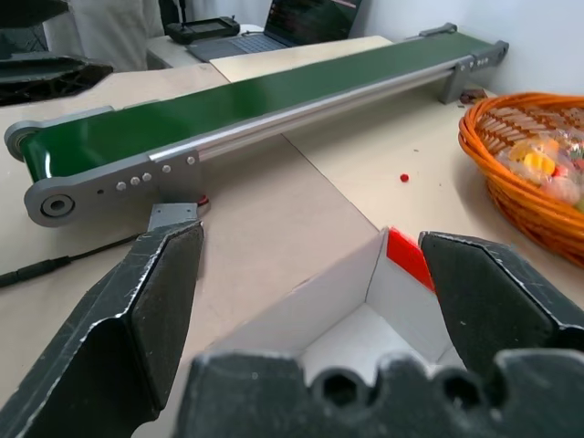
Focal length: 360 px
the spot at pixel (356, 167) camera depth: 42.6 cm
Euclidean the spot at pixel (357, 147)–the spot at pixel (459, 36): 32.6 cm
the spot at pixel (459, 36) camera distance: 60.2 cm
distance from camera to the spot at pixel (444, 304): 9.2 cm
